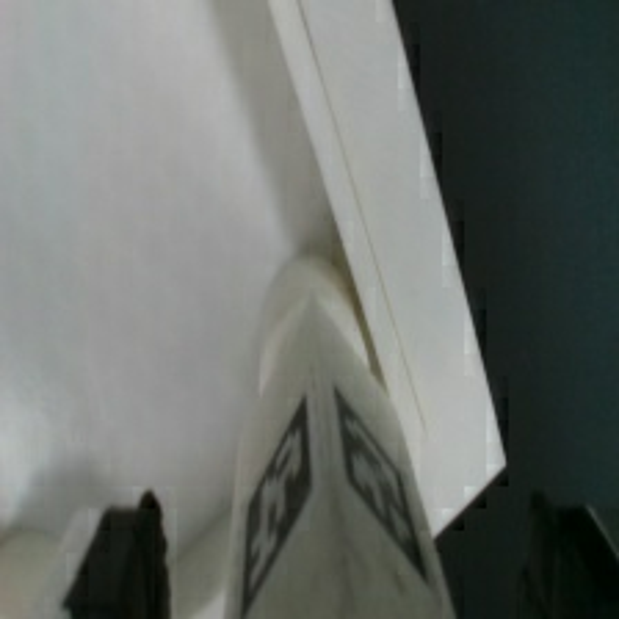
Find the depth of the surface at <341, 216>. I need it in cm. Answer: 11.9 centimetres.
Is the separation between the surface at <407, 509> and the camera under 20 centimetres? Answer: Yes.
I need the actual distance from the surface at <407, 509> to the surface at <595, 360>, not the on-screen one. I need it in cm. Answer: 12.2 centimetres.
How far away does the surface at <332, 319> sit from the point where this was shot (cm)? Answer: 12.2 centimetres.
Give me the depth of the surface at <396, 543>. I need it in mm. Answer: 76 millimetres.
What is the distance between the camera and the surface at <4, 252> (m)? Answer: 0.137 metres.
